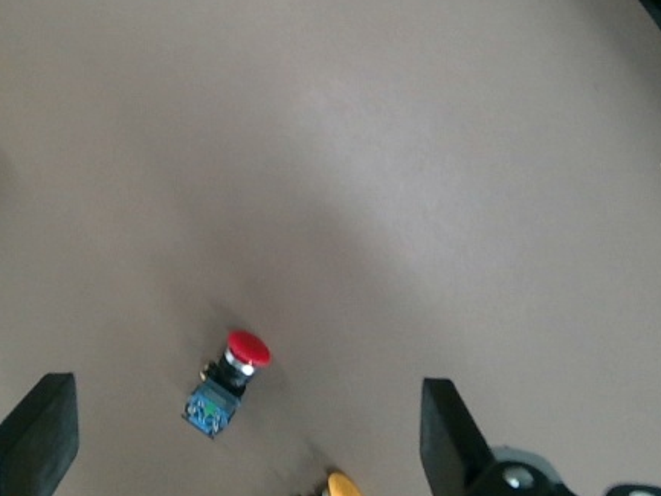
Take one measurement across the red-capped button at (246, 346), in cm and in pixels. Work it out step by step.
Actual size ~ 3.7 cm
Opposite edges: (232, 332), (265, 366)
Apparent size = sqrt((265 - 232)**2 + (366 - 332)**2) = 47 px
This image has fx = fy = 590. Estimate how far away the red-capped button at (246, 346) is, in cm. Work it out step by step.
Distance from the camera = focal length * actual size / apparent size = 590 * 3.7 / 47 = 46.4 cm
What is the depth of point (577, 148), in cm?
46.3
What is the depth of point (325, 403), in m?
0.481
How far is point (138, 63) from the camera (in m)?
0.500
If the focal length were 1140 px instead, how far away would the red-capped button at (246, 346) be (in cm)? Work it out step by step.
Distance from the camera = focal length * actual size / apparent size = 1140 * 3.7 / 47 = 89.7 cm
